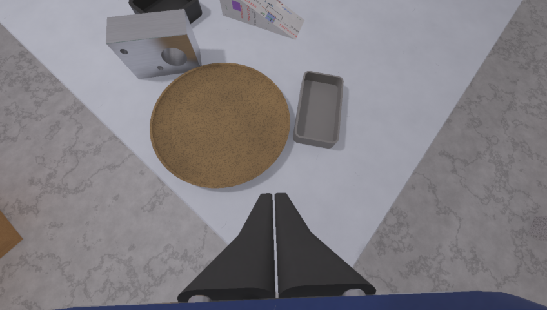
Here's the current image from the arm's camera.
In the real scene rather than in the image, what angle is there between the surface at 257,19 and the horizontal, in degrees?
90
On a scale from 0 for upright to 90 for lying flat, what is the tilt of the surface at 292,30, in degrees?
69
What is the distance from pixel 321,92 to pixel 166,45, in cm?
20
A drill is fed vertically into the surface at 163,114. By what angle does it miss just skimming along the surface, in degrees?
63
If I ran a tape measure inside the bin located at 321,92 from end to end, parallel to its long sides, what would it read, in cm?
9
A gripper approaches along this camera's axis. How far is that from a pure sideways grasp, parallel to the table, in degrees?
72
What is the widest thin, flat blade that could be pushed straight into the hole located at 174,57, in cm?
3
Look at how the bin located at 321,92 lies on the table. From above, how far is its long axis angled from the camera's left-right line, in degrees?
80
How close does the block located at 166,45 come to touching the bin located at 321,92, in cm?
14
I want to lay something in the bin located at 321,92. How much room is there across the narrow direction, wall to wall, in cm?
5
